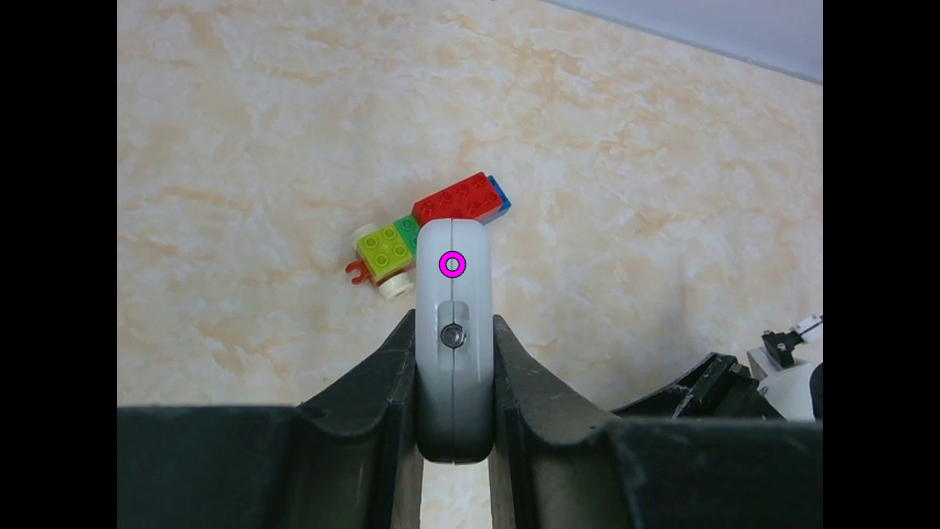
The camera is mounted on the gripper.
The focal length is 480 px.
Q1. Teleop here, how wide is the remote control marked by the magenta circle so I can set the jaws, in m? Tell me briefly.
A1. Somewhere near 0.017 m.

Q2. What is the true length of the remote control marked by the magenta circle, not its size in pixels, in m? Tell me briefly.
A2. Estimated 0.053 m.

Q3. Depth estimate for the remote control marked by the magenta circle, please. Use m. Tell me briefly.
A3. 0.105 m or so.

